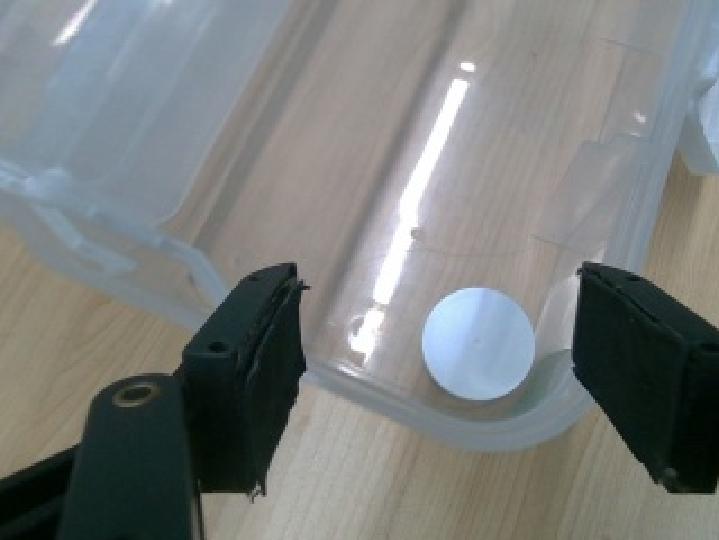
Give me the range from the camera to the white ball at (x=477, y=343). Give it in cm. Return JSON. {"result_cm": 22.1}
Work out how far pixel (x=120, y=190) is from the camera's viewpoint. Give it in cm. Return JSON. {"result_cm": 27.2}
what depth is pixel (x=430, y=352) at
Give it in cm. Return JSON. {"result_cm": 22.3}
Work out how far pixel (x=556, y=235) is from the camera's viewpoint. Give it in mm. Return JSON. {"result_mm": 231}
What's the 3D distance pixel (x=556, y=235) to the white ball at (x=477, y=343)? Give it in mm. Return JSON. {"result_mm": 66}
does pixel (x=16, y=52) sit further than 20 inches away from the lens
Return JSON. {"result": false}
